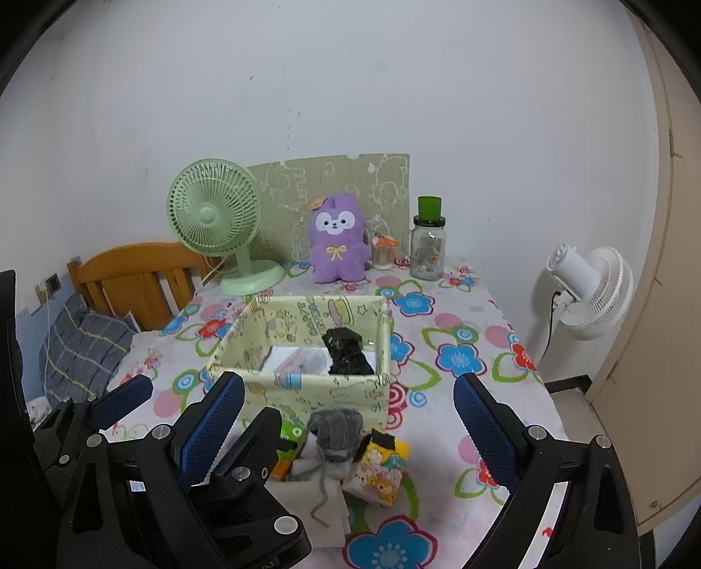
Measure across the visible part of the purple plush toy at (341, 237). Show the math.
Real span ≈ 12.5 cm
Edges: (309, 239), (363, 236)
Apparent span = √((363 − 309)² + (239 − 236)²) = 54 px
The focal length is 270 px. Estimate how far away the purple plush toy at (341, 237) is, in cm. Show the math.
Distance = focal length × real span ÷ apparent span = 270 × 12.5 ÷ 54 = 62.5 cm
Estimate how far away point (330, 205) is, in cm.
62.4
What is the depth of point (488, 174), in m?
0.58
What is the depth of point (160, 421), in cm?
29.3
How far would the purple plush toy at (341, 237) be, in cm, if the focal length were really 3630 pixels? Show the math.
Distance = focal length × real span ÷ apparent span = 3630 × 12.5 ÷ 54 = 840.3 cm
